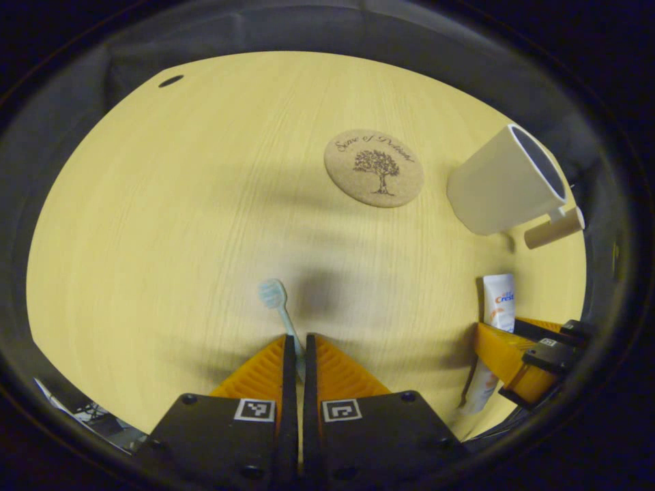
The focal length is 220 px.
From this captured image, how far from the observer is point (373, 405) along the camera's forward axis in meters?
0.062

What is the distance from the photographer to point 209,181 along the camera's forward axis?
0.532 ft

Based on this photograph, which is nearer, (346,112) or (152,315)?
(152,315)

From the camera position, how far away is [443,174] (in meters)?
0.196

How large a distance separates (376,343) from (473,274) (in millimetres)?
118

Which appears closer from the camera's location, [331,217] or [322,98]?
[331,217]

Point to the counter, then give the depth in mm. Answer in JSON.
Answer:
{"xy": [170, 224], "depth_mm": 148}

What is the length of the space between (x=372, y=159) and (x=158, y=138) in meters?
0.240

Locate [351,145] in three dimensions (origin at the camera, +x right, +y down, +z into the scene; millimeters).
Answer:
(25, -107, 187)

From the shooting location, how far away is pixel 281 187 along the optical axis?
169 mm

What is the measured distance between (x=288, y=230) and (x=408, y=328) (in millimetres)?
128

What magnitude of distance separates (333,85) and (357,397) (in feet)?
1.118

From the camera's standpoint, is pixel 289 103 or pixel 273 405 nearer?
pixel 273 405

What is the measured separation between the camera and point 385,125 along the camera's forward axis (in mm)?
201

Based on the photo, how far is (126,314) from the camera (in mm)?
121

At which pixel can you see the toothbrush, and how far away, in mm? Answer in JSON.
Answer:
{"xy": [278, 302], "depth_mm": 146}

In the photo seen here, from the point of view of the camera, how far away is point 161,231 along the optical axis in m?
0.146

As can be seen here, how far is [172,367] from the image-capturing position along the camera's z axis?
4.64 inches

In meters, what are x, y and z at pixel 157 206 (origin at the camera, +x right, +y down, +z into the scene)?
(-0.151, -0.041, 0.150)
